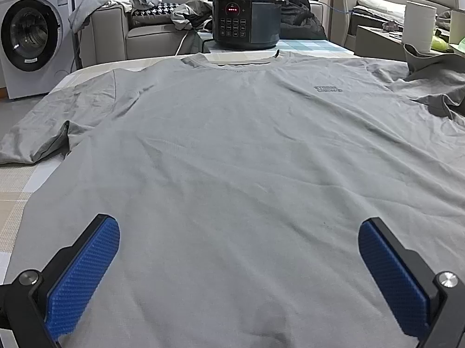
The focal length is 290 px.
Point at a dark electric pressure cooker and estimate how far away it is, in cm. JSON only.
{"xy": [245, 21], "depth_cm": 108.7}
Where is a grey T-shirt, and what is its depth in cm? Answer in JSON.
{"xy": [245, 140], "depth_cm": 31.5}
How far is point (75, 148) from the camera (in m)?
0.298
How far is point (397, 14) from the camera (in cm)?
213.7
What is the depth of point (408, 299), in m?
0.065
